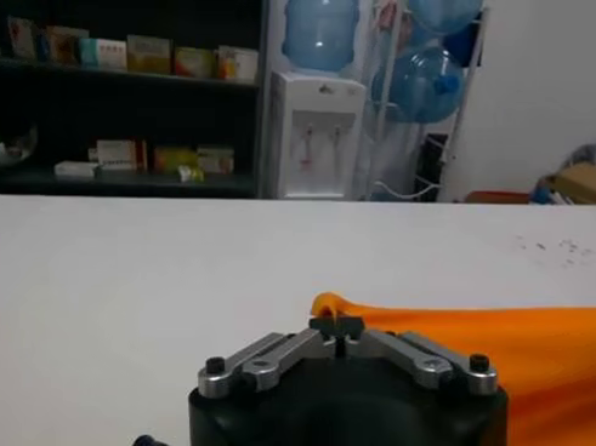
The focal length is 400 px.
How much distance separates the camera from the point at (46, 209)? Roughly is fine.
20 inches
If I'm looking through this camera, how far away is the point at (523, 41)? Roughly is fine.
72 inches
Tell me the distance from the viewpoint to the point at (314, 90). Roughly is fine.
54 inches
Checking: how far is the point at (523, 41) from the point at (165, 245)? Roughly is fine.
80 inches
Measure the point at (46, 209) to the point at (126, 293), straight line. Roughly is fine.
9 inches
